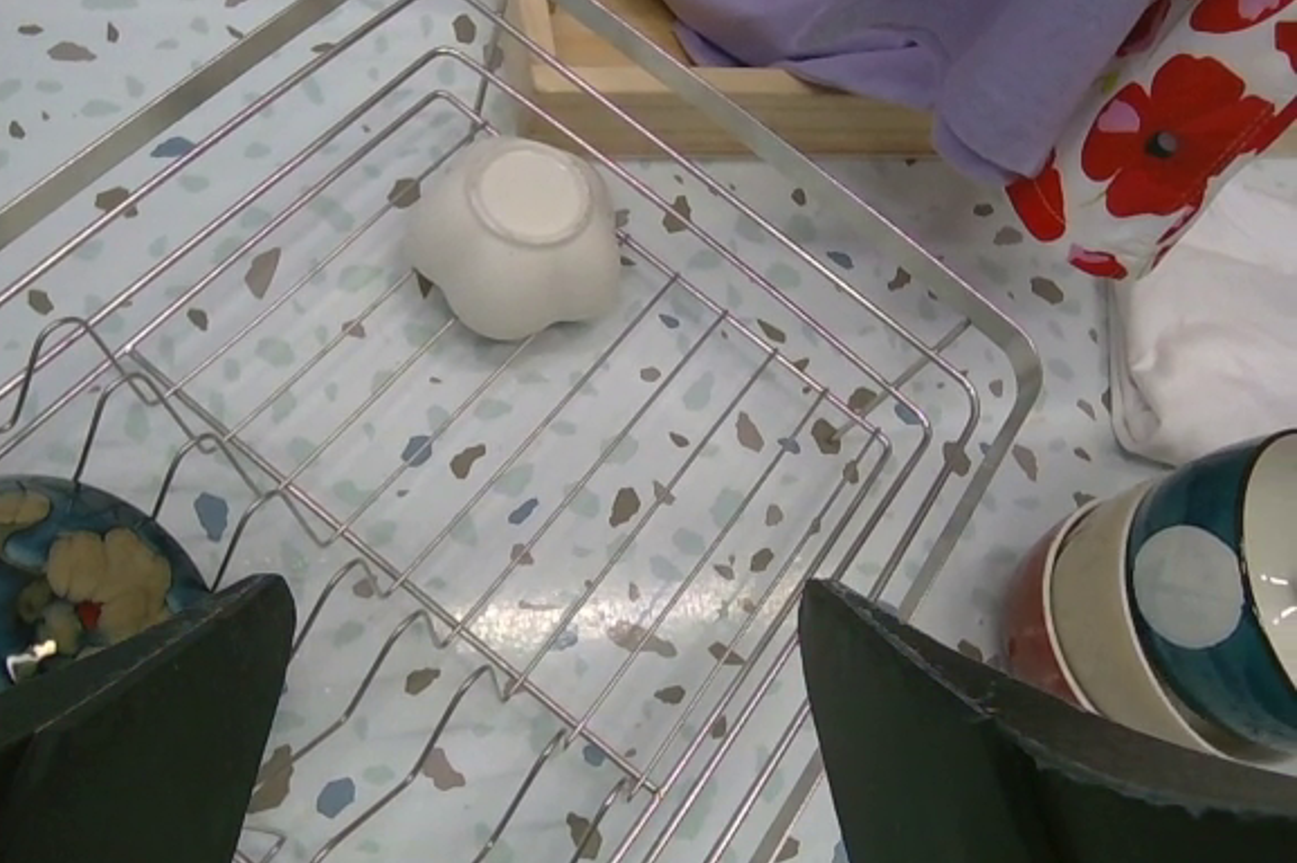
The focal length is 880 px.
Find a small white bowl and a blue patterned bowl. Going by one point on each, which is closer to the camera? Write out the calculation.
Small white bowl: at (511, 237), depth ~ 35.9 cm
Blue patterned bowl: at (1214, 529), depth ~ 29.2 cm
Comparison: 29.2 < 35.9
Closer: blue patterned bowl
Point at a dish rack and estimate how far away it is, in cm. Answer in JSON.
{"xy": [545, 765], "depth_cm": 35.3}
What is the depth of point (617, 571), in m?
0.39
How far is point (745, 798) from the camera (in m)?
0.36
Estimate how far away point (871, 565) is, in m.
0.41
